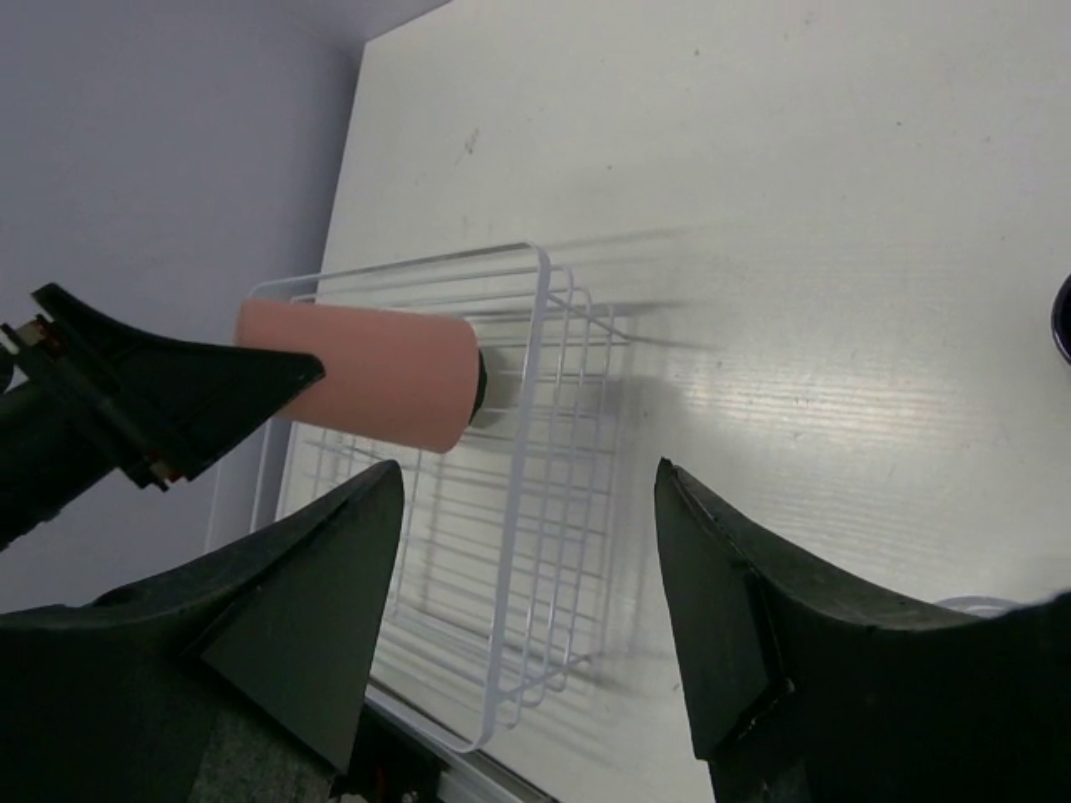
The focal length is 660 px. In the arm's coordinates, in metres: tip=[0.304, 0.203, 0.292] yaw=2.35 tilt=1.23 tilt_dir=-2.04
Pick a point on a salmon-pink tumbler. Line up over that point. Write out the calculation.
Salmon-pink tumbler: at (360, 373)
Going straight down, the gripper lands at: (890, 520)
Gap right in the image: about -0.204 m
Gap up in the image: about 0.078 m
Image right, in the arm's axes = (cos(yaw), sin(yaw)) = (cos(2.35), sin(2.35)) = (-0.703, 0.711)
Image up, in the arm's axes = (-sin(yaw), cos(yaw)) = (-0.711, -0.703)
Move = gap right * image right + gap up * image up = -0.204 * (-0.703, 0.711) + 0.078 * (-0.711, -0.703) = (0.088, -0.200) m
Goal = tip + move = (0.304, 0.203) + (0.088, -0.200) = (0.392, 0.003) m
Length of the move = sqrt(0.088^2 + (-0.200)^2) = 0.219 m
Lined up before moving (within 0.02 m)? 0.219 >= 0.02, so no
